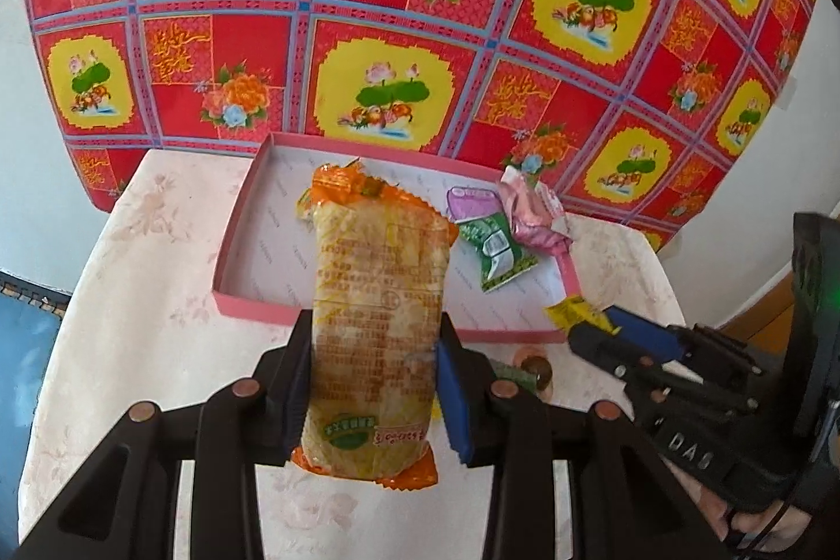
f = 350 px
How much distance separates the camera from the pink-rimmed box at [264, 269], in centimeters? approximately 25.3 centimeters
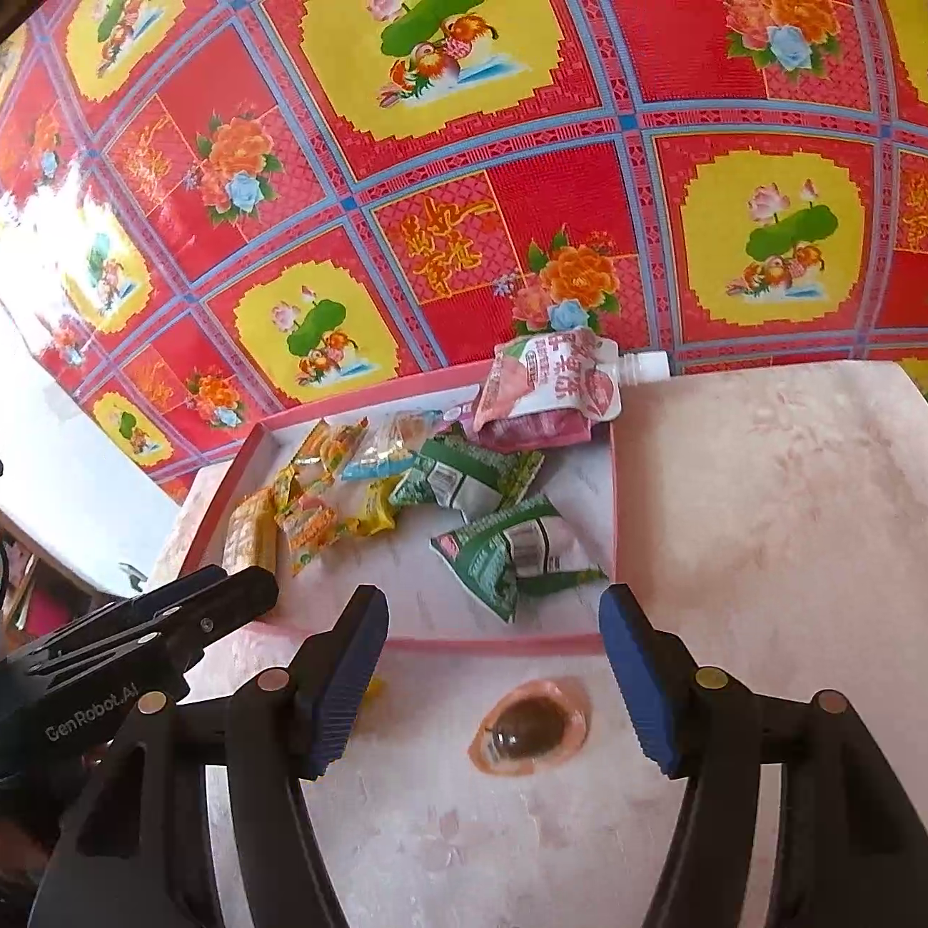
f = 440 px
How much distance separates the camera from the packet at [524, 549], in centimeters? approximately 17.4 centimeters
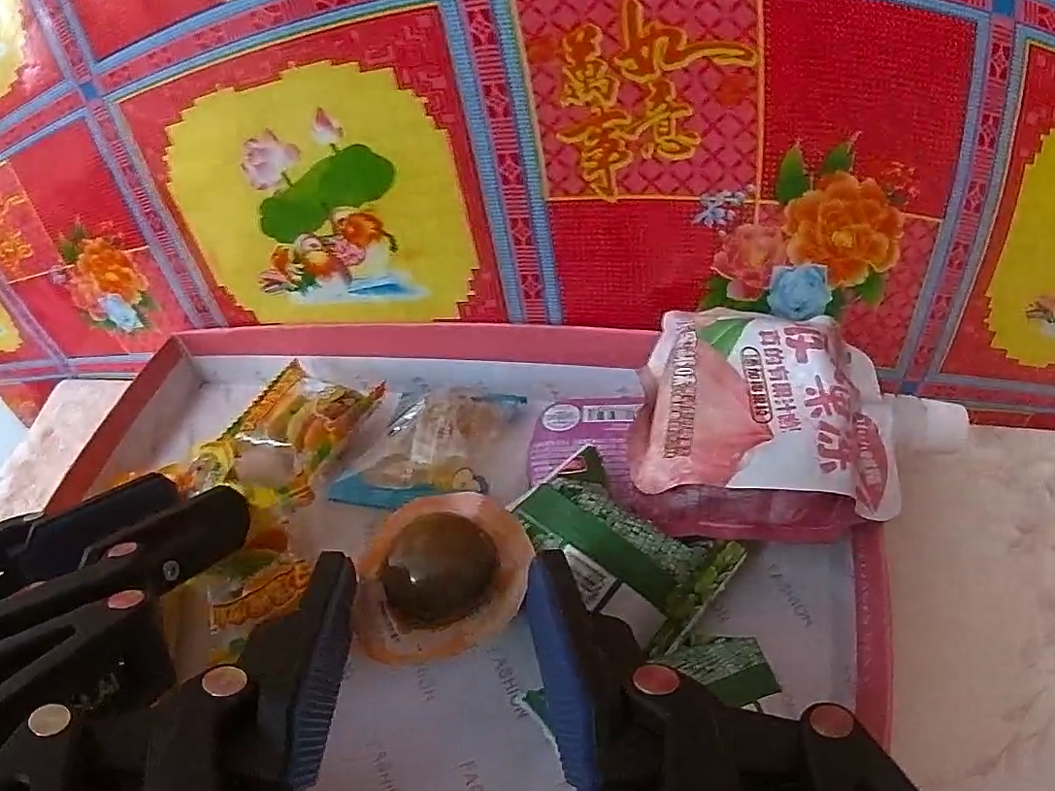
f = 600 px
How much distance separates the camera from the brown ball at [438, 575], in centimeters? approximately 12.3 centimeters
